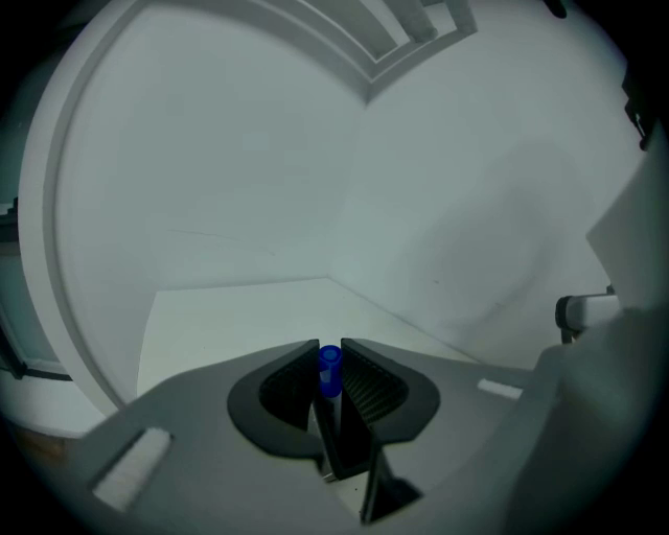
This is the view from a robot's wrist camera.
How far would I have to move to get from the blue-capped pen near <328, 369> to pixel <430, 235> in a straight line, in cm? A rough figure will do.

Roughly 46 cm

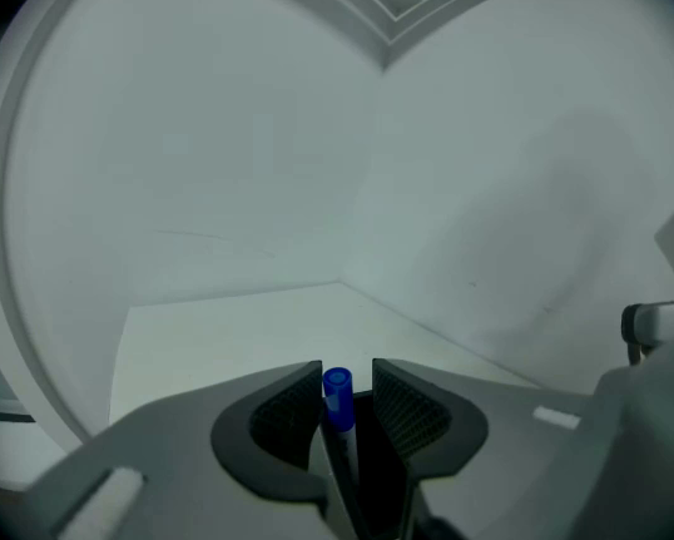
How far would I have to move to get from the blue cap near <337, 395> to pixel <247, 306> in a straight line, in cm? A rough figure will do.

Roughly 38 cm

